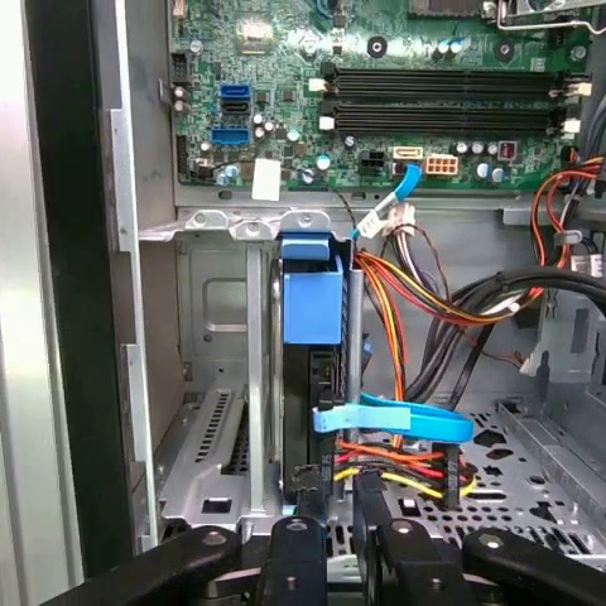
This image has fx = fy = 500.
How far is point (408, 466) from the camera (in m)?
0.191
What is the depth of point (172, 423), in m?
0.301
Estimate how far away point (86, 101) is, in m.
0.151
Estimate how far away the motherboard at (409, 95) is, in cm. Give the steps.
True size: about 24.1 cm
Endpoints: (171, 95), (583, 95)
Size in pixels = 583 - 171 = 412 px
Distance from the camera = focal length * true size / size in pixels = 500 * 24.1 / 412 = 29.2 cm
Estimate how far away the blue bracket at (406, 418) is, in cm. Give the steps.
True size: about 6.1 cm
Endpoints: (313, 411), (472, 424)
Size in pixels = sqrt((472 - 313)^2 + (424 - 411)^2) = 160 px
Distance from the camera = focal length * true size / size in pixels = 500 * 6.1 / 160 = 19.1 cm
